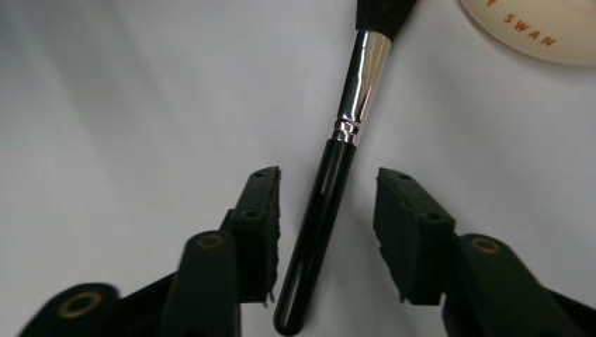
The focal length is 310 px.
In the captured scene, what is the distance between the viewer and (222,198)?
12.9cm

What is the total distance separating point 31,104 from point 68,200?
0.053 m

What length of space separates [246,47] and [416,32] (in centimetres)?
7.4

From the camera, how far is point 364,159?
124mm

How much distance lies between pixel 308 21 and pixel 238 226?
0.105m

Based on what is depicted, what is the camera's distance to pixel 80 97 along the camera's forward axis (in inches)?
5.76

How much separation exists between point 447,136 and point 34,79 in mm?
195

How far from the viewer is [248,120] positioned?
0.133 meters

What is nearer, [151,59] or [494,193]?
[494,193]

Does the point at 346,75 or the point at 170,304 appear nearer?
the point at 170,304

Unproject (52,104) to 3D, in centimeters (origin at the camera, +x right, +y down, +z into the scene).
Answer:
(-11.9, -3.1, 14.8)

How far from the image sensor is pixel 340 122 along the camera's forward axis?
11.9 centimetres

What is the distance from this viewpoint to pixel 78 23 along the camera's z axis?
0.501 ft

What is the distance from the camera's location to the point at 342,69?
0.130 m

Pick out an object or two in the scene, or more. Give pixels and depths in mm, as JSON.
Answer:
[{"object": "brush", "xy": [331, 184], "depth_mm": 115}]

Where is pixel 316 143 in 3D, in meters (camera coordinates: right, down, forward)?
(0.008, -0.010, 0.127)

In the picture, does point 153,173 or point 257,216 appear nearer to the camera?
point 257,216

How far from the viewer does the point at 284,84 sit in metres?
0.133
